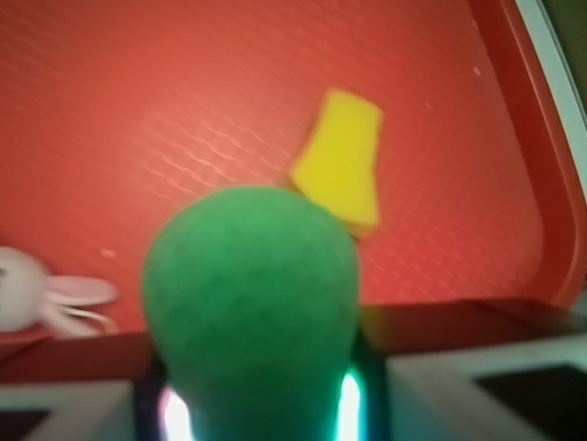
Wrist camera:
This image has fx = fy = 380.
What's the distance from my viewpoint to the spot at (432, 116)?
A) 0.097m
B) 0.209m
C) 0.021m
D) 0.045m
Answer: B)
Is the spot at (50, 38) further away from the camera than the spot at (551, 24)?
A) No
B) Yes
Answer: A)
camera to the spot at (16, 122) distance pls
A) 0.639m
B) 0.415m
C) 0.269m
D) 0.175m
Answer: D)
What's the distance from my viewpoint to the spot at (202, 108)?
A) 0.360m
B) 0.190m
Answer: B)
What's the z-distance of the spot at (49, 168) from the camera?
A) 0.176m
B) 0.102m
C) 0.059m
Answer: A)
